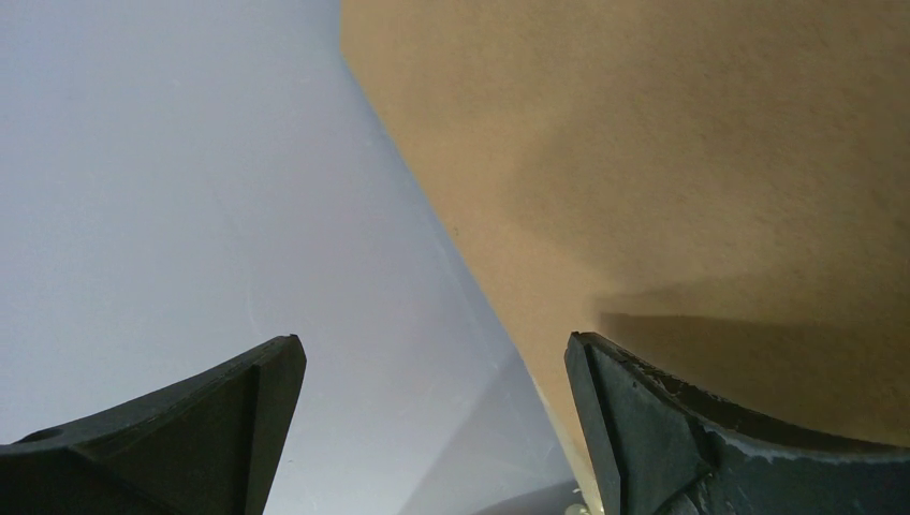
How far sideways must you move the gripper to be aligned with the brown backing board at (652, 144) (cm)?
right by 4.5
